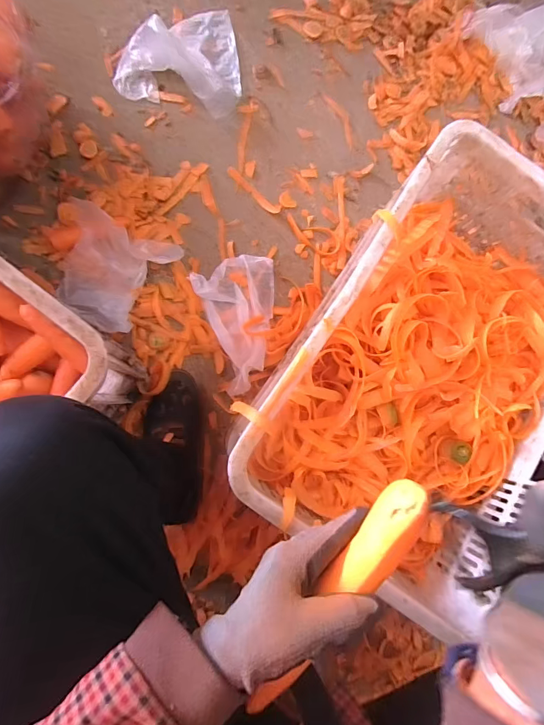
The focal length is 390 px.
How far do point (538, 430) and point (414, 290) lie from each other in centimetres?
25.5

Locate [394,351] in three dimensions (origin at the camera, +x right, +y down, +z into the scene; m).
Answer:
(0.155, -0.014, 0.494)

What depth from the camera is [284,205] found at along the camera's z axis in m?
0.719

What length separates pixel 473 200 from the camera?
1.853ft

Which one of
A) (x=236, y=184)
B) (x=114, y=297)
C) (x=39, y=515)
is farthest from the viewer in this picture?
(x=236, y=184)

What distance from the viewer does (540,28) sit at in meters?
0.742

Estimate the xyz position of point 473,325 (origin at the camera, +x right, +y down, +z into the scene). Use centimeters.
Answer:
(26.0, -4.8, 50.5)

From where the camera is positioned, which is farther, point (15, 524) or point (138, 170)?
point (138, 170)

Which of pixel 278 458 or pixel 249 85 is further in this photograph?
pixel 249 85

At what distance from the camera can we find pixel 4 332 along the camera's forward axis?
50.3 cm

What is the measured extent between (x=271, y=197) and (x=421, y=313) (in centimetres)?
36.8

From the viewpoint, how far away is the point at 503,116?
0.799 m

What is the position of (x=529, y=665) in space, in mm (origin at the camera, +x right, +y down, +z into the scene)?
(151, 177, 229)

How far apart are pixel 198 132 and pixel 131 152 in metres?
0.126

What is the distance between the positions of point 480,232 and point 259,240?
0.359 m

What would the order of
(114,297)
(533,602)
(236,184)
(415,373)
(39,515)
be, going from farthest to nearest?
(236,184), (114,297), (415,373), (39,515), (533,602)

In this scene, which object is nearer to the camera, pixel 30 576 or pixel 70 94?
pixel 30 576

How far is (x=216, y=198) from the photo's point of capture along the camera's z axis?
27.64 inches

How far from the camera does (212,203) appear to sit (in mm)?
700

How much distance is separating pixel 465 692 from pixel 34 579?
0.993 ft

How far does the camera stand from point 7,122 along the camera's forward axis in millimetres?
501

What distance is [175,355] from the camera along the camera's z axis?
0.662 meters

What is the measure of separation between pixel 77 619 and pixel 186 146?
2.336 ft
